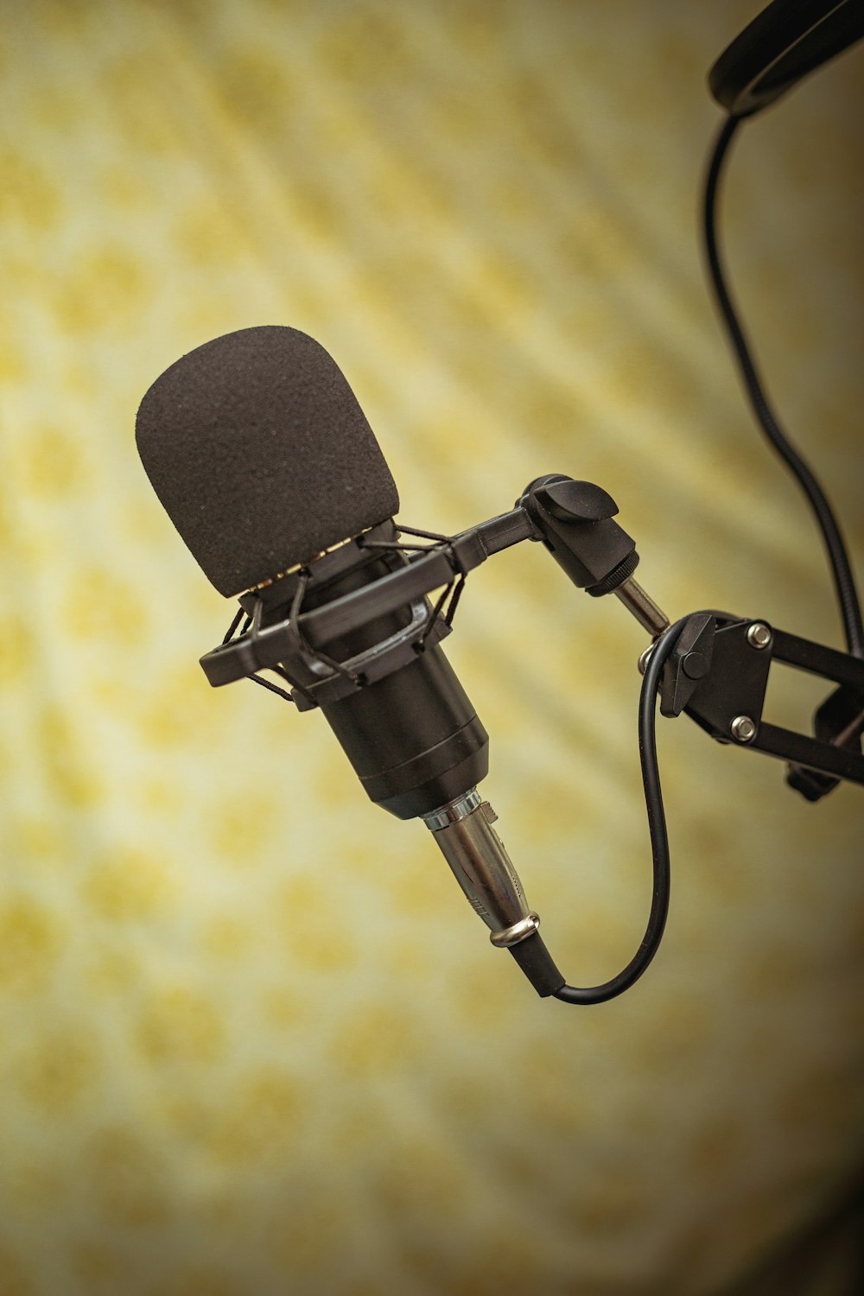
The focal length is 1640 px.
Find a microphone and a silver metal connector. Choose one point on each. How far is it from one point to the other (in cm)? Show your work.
Microphone: at (344, 580), depth ≈ 52.9 cm
Silver metal connector: at (483, 867), depth ≈ 55.5 cm
Difference in the image plane ≈ 10.7 cm
Depth difference = 55.5 − 52.9 = 2.6 cm
Total distance = √(difference in the image plane² + depth difference²) = √(10.7² + 2.6²) = 11.0 cm
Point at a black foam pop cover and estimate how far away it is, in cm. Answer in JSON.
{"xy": [261, 455], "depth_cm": 52.6}
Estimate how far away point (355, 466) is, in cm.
53.6
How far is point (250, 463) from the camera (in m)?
0.525
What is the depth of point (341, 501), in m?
0.528
